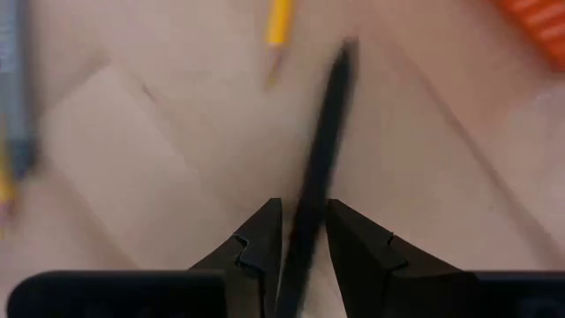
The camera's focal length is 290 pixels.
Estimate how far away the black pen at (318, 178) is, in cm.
10.7
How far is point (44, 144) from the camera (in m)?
0.108
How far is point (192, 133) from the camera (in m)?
0.109
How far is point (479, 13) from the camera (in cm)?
10.8
